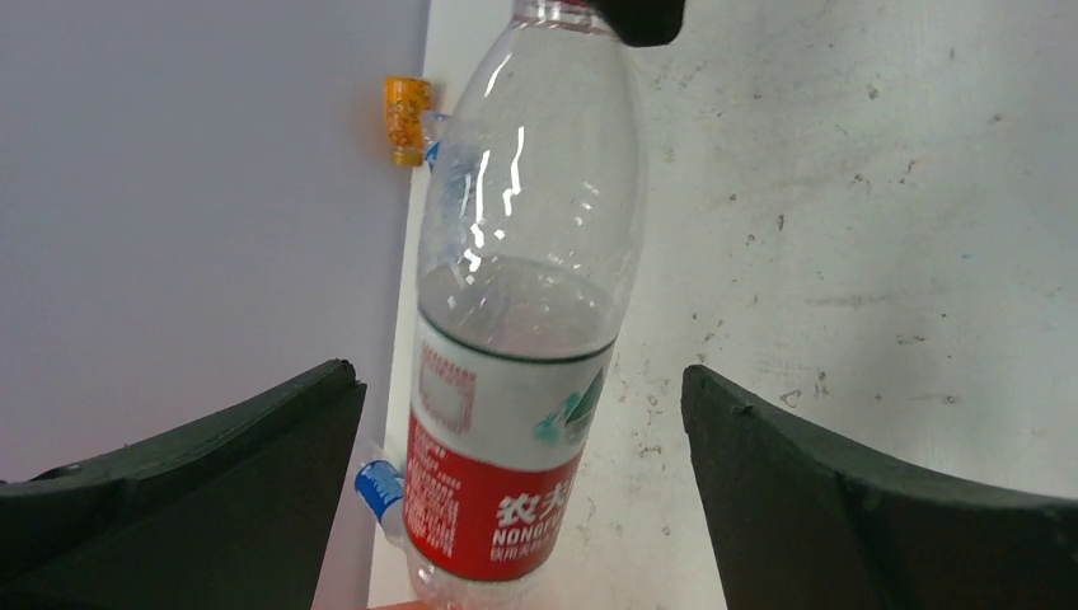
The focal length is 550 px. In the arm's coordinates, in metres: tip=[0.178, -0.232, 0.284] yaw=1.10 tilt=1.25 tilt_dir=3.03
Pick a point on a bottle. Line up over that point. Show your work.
Bottle: pixel (533, 216)
Where the gripper would land: (517, 374)
Error right in the picture ≈ 0.023 m
Error up in the picture ≈ 0.035 m
Picture right, in the arm's axes = (cos(yaw), sin(yaw)) = (cos(1.10), sin(1.10)) = (0.454, 0.891)
Picture up, in the arm's axes = (-sin(yaw), cos(yaw)) = (-0.891, 0.454)
Move = error right × picture right + error up × picture up = 0.023 × (0.454, 0.891) + 0.035 × (-0.891, 0.454) = (-0.021, 0.036) m
Target = tip + move = (0.178, -0.232) + (-0.021, 0.036) = (0.157, -0.196) m
Distance to move = √((-0.021)² + 0.036²) = 0.042 m
Lined up to begin with (within 0.02 m)? 0.042 ≥ 0.02, so no
